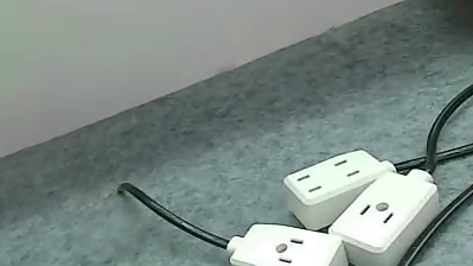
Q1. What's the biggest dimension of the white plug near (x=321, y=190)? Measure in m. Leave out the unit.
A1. 0.055

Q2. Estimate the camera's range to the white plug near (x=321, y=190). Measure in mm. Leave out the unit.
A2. 266

